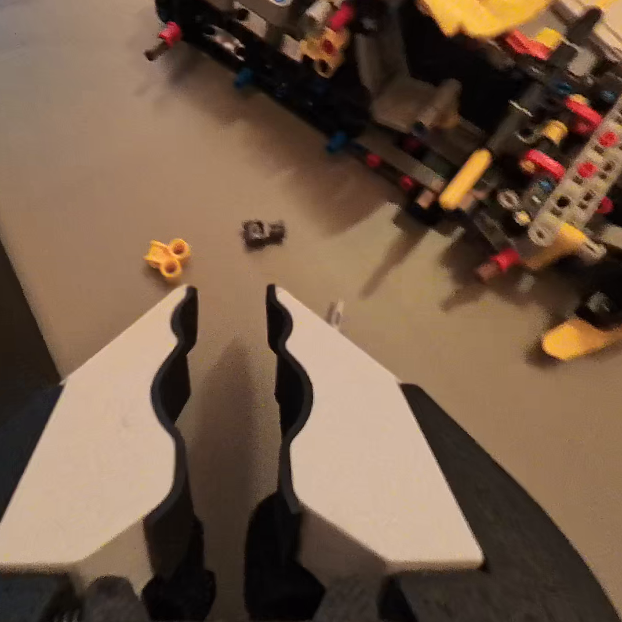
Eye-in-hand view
1. camera to the surface at (191, 3) distance pls
No need to be exact. Say it as you would aloud.
Nineteen centimetres
2. From where this photo was taken, how far away is the surface at (449, 490)? No need to be exact. Say it as you would aloud.
Eight centimetres
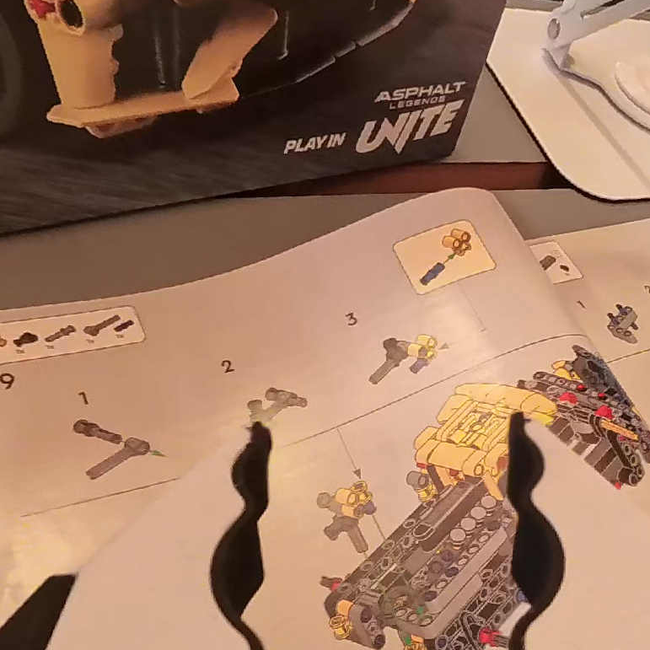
3. camera to the surface at (115, 174) distance pls
No need to be exact. Say it as you would aloud.
Twenty-eight centimetres
4. From where this photo was taken, how far away is the surface at (49, 449)? No need to be exact. Say it as you would aloud.
Twenty-three centimetres
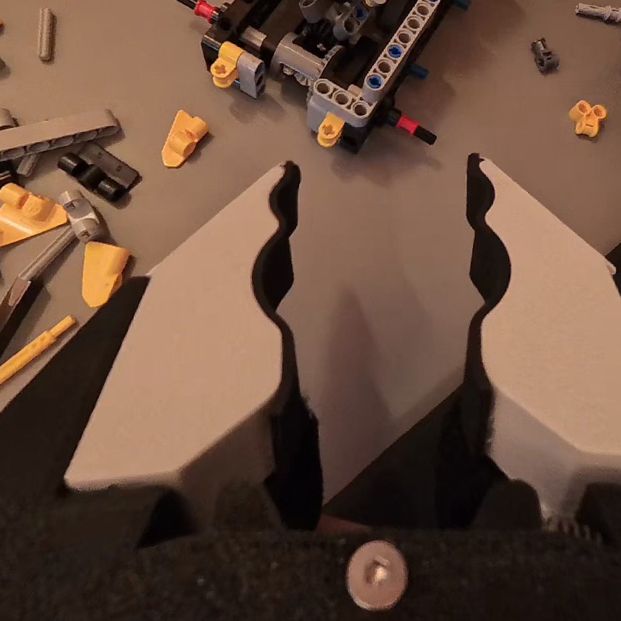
5. camera to the surface at (209, 130) distance pls
No need to be exact. Say it as you would aloud.
Twenty-one centimetres
6. From where this photo was taken, how far away is the surface at (355, 436)? No need to be exact. Say it as you would aloud.
Twenty centimetres
